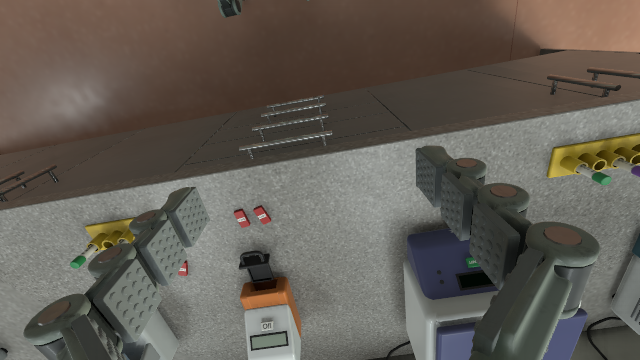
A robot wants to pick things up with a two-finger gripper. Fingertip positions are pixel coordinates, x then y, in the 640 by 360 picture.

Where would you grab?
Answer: [[238, 257], [274, 252]]

